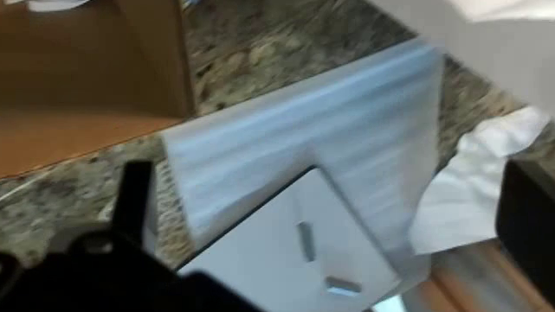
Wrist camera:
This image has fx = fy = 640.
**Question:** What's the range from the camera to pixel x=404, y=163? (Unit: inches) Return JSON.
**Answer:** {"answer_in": 30.8}

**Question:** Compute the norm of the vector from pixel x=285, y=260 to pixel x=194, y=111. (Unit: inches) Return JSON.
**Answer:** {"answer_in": 15.4}

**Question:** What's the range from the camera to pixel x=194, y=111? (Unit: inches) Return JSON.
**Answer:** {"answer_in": 16.3}

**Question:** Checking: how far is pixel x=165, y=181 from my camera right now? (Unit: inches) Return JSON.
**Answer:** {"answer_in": 24.8}

